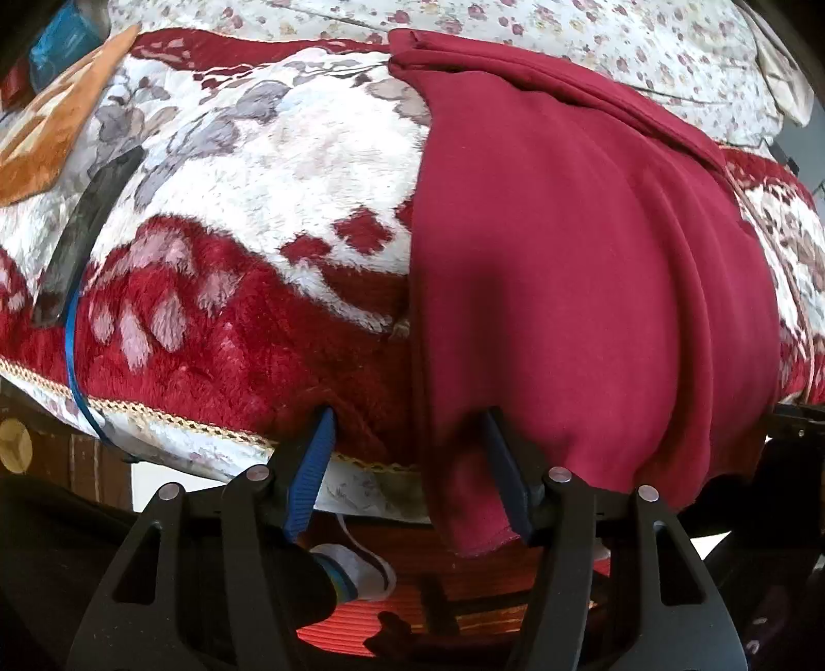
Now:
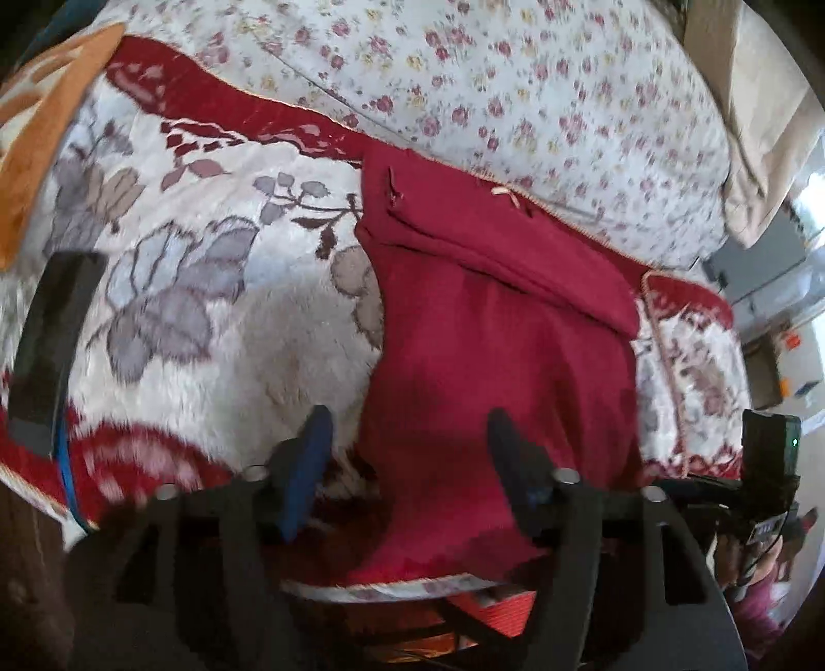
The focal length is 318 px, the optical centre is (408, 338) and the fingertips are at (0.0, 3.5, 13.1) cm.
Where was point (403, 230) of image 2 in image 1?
[435, 54]
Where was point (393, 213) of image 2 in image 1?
[422, 46]
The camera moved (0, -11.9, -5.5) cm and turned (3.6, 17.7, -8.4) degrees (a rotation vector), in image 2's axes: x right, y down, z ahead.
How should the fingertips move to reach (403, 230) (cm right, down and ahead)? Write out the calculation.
In image 1: (435, 54)
Lens distortion: too large to triangulate
Depth by eye ≈ 24.0 cm
Right of the camera ≈ -0.4 cm
Down from the camera ≈ -8.4 cm
From the fingertips = (right, down, depth) − fingertips = (-0.4, -8.4, 24.0) − (0.0, 3.5, 13.1) = (-0.4, -11.9, 10.9) cm
Between the fingers? no
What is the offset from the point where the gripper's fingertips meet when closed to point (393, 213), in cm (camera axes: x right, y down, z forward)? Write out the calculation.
In image 1: (422, 46)
Lens distortion: too large to triangulate
Depth by eye ≈ 24.0 cm
Right of the camera ≈ -1.2 cm
Down from the camera ≈ -9.9 cm
From the fingertips = (right, down, depth) − fingertips = (-1.2, -9.9, 24.0) − (0.0, 3.5, 13.1) = (-1.2, -13.4, 10.9) cm
Between the fingers? no
